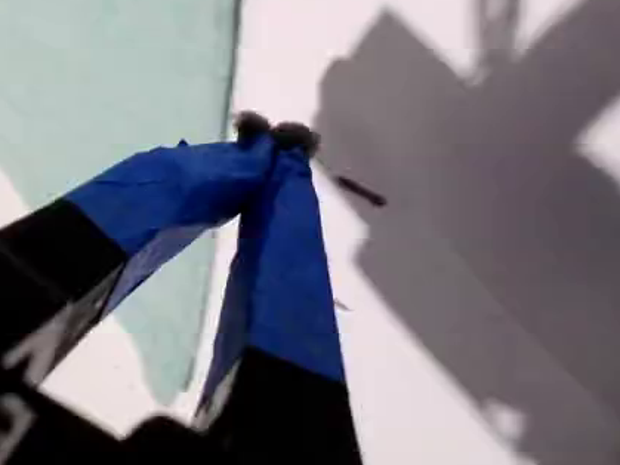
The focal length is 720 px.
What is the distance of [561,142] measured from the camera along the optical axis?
0.133m

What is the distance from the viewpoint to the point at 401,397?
0.182 metres

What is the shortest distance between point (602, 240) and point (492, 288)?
27 mm

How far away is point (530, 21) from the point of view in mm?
130

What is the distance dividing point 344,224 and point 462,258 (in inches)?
1.40

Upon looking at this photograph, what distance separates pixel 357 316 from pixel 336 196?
0.031m

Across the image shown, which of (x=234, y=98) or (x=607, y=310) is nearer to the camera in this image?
(x=607, y=310)

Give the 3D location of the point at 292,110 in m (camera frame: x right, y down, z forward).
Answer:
(-0.005, -0.032, 0.186)

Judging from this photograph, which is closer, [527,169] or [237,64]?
[527,169]

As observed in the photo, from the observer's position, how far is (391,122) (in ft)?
0.531

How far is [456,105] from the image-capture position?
147 millimetres

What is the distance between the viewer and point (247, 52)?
194 mm

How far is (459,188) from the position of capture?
0.152m

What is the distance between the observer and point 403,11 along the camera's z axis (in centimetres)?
15.1

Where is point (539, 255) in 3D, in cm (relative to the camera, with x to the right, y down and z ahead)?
(4.3, 0.4, 14.2)

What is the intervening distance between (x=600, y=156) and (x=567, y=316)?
0.031 meters

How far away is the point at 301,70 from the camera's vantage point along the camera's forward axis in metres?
0.180

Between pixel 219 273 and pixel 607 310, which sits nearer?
pixel 607 310

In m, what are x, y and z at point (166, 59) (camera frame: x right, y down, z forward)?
(-0.045, -0.054, 0.221)

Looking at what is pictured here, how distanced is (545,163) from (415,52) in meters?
0.036

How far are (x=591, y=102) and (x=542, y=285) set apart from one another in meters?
0.036
